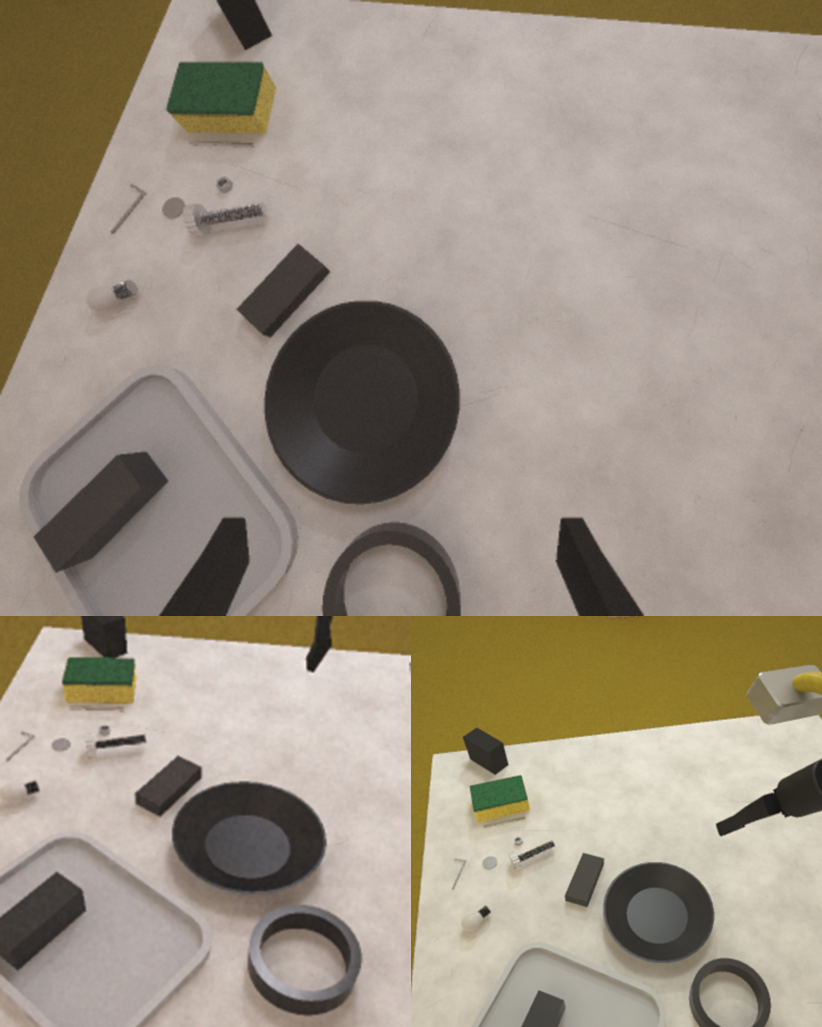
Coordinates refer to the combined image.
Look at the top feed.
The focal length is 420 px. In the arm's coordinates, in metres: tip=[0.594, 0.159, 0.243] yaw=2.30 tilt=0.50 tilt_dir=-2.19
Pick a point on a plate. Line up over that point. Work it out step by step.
Plate: at (362, 402)
Where the gripper would land: (440, 455)
Offset right in the picture ≈ -0.062 m
Offset up in the picture ≈ 0.038 m
Picture right, in the arm's axes = (cos(yaw), sin(yaw)) = (cos(2.30), sin(2.30)) = (-0.666, 0.746)
Picture up, in the arm's axes = (-sin(yaw), cos(yaw)) = (-0.746, -0.666)
Move = offset right * picture right + offset up * picture up = -0.062 * (-0.666, 0.746) + 0.038 * (-0.746, -0.666) = (0.013, -0.072) m
Goal = tip + move = (0.594, 0.159) + (0.013, -0.072) = (0.607, 0.087) m
Distance to move = sqrt(0.013^2 + (-0.072)^2) = 0.073 m
Lined up to begin with (within 0.02 m)? 0.073 >= 0.02, so no
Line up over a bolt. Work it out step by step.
Bolt: at (206, 220)
Where the gripper would land: (440, 455)
Offset right in the picture ≈ -0.207 m
Offset up in the picture ≈ 0.197 m
Picture right, in the arm's axes = (cos(yaw), sin(yaw)) = (cos(2.30), sin(2.30)) = (-0.666, 0.746)
Picture up, in the arm's axes = (-sin(yaw), cos(yaw)) = (-0.746, -0.666)
Move = offset right * picture right + offset up * picture up = -0.207 * (-0.666, 0.746) + 0.197 * (-0.746, -0.666) = (-0.009, -0.286) m
Goal = tip + move = (0.594, 0.159) + (-0.009, -0.286) = (0.585, -0.127) m
Distance to move = sqrt((-0.009)^2 + (-0.286)^2) = 0.286 m
Lined up to begin with (within 0.02 m)? 0.286 >= 0.02, so no
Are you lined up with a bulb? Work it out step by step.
Bulb: at (109, 295)
Where the gripper would land: (440, 455)
Offset right in the picture ≈ -0.286 m
Offset up in the picture ≈ 0.128 m
Picture right, in the arm's axes = (cos(yaw), sin(yaw)) = (cos(2.30), sin(2.30)) = (-0.666, 0.746)
Picture up, in the arm's axes = (-sin(yaw), cos(yaw)) = (-0.746, -0.666)
Move = offset right * picture right + offset up * picture up = -0.286 * (-0.666, 0.746) + 0.128 * (-0.746, -0.666) = (0.095, -0.299) m
Goal = tip + move = (0.594, 0.159) + (0.095, -0.299) = (0.689, -0.140) m
Distance to move = sqrt(0.095^2 + (-0.299)^2) = 0.314 m
Lined up (within 0.02 m)? 0.314 >= 0.02, so no
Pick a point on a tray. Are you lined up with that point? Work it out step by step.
Tray: at (176, 513)
Where the gripper would land: (440, 455)
Offset right in the picture ≈ -0.209 m
Offset up in the picture ≈ -0.048 m
Picture right, in the arm's axes = (cos(yaw), sin(yaw)) = (cos(2.30), sin(2.30)) = (-0.666, 0.746)
Picture up, in the arm's axes = (-sin(yaw), cos(yaw)) = (-0.746, -0.666)
Move = offset right * picture right + offset up * picture up = -0.209 * (-0.666, 0.746) + (-0.048) * (-0.746, -0.666) = (0.175, -0.124) m
Goal = tip + move = (0.594, 0.159) + (0.175, -0.124) = (0.769, 0.035) m
Distance to move = sqrt(0.175^2 + (-0.124)^2) = 0.214 m
Lined up (within 0.02 m)? 0.214 >= 0.02, so no
